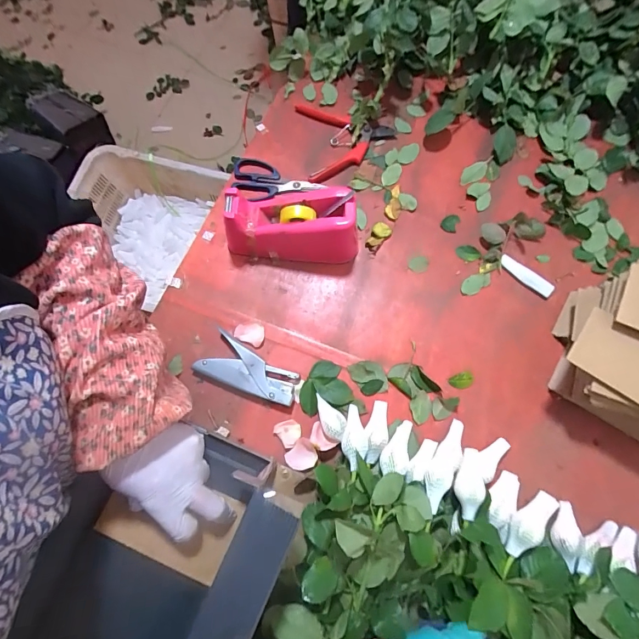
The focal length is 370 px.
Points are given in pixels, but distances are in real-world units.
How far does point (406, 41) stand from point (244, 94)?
1408 mm

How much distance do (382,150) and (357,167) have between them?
0.052m

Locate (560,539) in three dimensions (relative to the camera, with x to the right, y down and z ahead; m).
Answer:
(0.303, 0.275, 0.474)

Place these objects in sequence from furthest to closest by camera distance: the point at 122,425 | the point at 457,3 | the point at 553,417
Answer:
the point at 457,3
the point at 553,417
the point at 122,425

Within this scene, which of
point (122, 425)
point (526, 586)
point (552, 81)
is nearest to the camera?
point (122, 425)

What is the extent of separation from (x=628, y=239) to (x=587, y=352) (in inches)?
11.06

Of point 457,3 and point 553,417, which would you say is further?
point 457,3

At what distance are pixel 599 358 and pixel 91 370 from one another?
534 mm

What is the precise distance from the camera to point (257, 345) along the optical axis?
1.865 ft

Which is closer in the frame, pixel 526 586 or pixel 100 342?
pixel 100 342

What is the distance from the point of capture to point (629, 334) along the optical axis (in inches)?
17.45

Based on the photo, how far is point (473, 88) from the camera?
0.641 m

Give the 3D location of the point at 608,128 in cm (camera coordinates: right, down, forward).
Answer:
(50.8, -33.8, 64.7)

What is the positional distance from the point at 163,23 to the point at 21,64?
0.612 m

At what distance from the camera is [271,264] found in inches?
23.62

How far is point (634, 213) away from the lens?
1.998ft

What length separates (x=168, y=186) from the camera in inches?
49.15

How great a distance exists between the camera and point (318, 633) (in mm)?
399

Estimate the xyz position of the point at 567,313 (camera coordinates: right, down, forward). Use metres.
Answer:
(0.377, -0.010, 0.566)

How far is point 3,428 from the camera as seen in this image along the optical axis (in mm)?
231

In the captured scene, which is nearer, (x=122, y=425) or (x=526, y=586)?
(x=122, y=425)

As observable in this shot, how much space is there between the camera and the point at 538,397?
543 mm

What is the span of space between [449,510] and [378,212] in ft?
1.493
